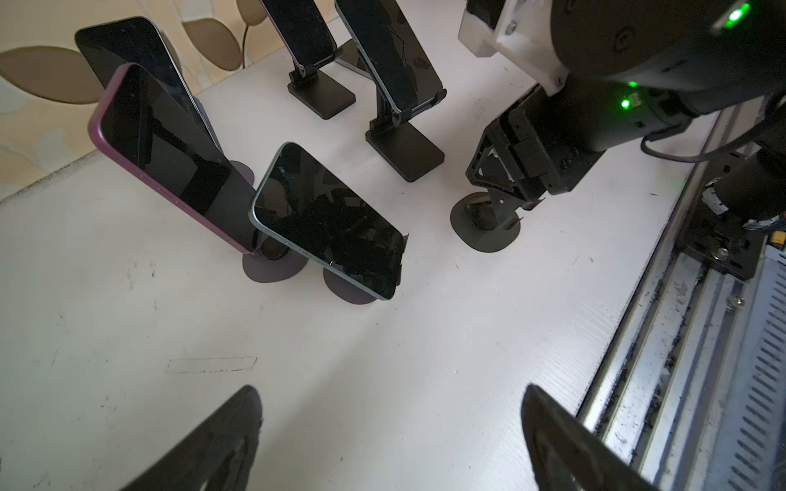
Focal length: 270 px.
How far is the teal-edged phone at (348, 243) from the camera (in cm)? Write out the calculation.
Real span ≈ 14.9 cm
Endpoints: (264, 175), (398, 284)
Apparent span = √((398 − 264)² + (284 − 175)²) = 173 px
Depth = focal length × real span / apparent span = 270 × 14.9 / 173 = 23.3 cm
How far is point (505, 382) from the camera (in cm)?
26.4
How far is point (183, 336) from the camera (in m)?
0.294
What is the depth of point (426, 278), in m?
0.317
